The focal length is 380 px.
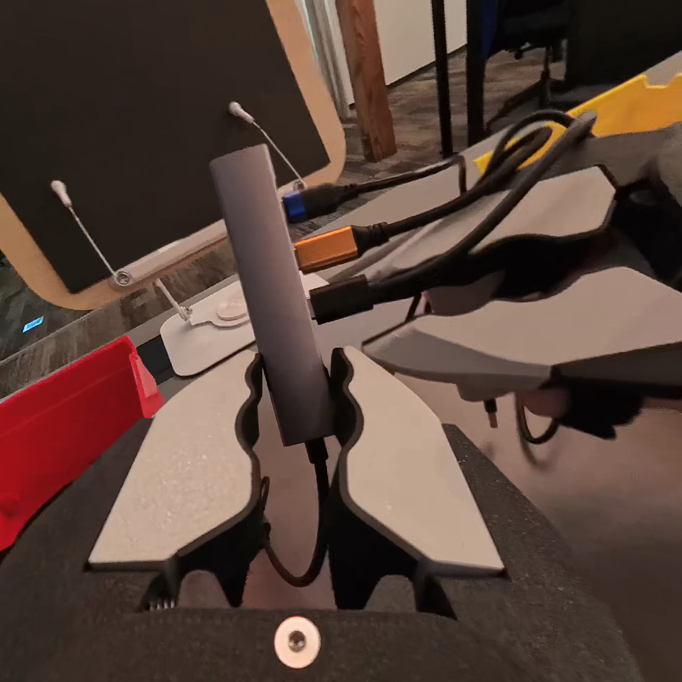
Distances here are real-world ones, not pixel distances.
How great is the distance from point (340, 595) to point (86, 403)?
0.282 meters

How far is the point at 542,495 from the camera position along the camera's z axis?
245mm

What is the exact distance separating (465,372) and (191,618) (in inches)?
3.93

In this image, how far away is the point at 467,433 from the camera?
0.958 feet

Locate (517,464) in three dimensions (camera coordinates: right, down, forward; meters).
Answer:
(0.120, 0.088, 0.265)

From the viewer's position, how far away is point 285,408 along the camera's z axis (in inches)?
4.94

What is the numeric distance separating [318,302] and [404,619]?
0.101 meters

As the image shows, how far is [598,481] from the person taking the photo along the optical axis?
0.245 meters

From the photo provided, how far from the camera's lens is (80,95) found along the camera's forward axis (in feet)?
1.055

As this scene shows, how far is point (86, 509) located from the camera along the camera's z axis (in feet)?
0.205

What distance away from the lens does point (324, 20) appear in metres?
4.128

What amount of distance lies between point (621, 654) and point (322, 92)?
1.501 feet

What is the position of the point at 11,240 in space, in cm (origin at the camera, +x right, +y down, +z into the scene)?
(-28.8, -8.5, 31.0)

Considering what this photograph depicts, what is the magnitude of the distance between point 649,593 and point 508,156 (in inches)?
8.80

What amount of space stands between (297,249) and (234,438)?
0.254 feet

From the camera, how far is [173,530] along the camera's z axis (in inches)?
2.39

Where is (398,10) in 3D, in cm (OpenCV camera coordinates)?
(57.4, -354.7, 463.9)

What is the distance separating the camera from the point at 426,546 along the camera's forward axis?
64mm
